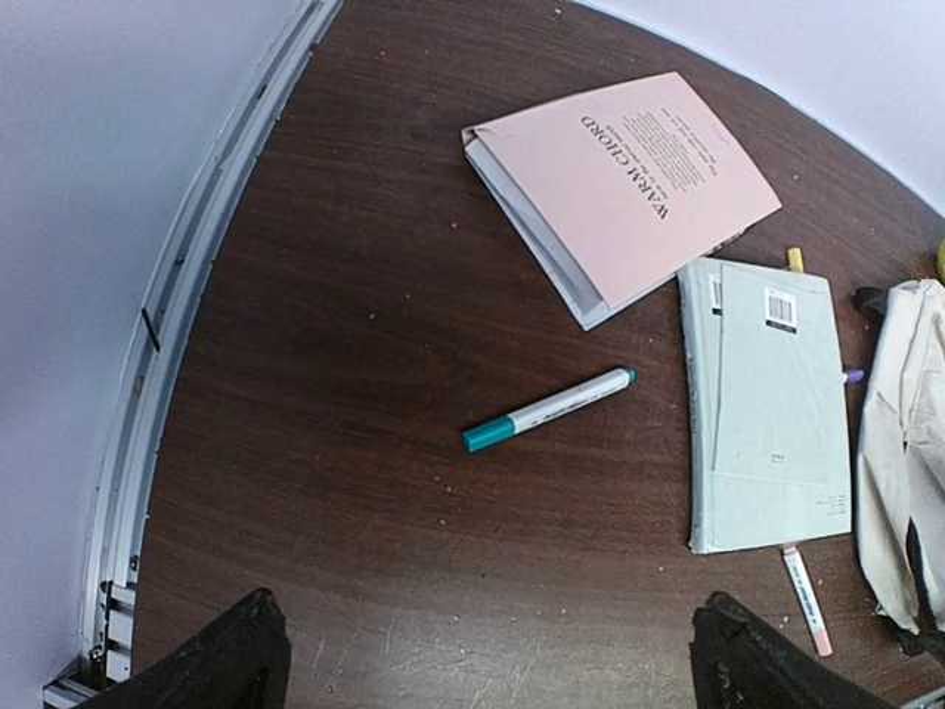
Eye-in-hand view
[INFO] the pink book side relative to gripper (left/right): Right
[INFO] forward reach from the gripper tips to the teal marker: 20.3 centimetres
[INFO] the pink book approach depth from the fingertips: 28.6 centimetres
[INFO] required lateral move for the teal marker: Right
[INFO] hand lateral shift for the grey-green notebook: 20.5 centimetres to the right
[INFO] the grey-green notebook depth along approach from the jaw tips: 22.3 centimetres
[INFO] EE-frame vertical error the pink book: 7.7 centimetres up
